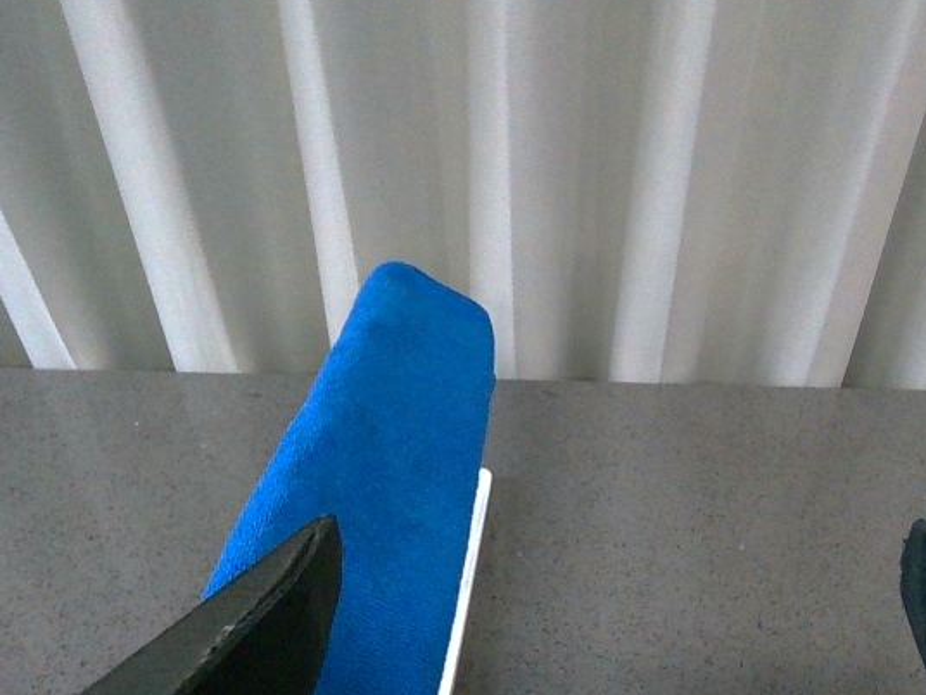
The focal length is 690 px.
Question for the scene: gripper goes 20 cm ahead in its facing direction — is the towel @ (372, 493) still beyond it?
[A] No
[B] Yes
[A]
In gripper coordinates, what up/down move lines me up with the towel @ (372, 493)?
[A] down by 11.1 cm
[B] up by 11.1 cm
[A]
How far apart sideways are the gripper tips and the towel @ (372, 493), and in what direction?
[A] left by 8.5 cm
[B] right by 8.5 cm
[A]
